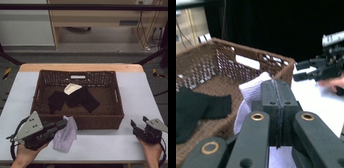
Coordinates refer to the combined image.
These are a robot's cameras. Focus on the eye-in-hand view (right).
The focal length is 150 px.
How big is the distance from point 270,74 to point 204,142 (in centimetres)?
32.6

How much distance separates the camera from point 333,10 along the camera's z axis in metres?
0.981

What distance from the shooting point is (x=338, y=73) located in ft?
1.198

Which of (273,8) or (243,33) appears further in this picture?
(243,33)

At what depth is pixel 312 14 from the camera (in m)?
1.081

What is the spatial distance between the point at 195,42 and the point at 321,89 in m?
1.596

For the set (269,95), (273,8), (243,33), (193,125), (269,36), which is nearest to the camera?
(269,95)

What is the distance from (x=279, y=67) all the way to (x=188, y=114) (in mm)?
228

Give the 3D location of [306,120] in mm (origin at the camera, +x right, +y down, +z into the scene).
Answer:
(21, 16, 69)

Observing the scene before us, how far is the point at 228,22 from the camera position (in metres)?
1.543

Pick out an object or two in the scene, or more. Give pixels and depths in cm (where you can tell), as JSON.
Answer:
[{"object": "basket", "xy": [224, 49], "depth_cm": 43.2}, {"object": "pale sock", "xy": [250, 92]}]

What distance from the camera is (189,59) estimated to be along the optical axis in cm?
39.7

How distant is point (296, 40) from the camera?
1.257m

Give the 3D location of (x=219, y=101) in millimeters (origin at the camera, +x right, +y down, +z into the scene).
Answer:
(-101, 44, 374)

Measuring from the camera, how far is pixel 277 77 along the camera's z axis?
0.277m

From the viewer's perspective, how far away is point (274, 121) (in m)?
0.082

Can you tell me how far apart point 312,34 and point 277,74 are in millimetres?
998
